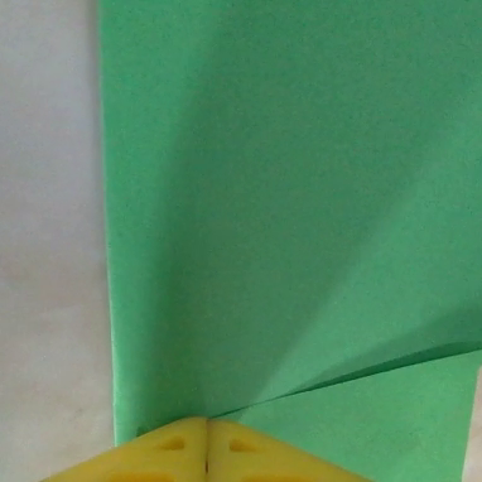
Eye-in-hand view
Question: How far forward must the end effector still travel before its fingertips draw even with the green sheet at (308, 114)?
Answer: 2.4 cm

Question: how far to strafe and how far to raise or lower to aim at the green sheet at (308, 114)
Answer: 1.8 cm to the right, 5.7 cm up

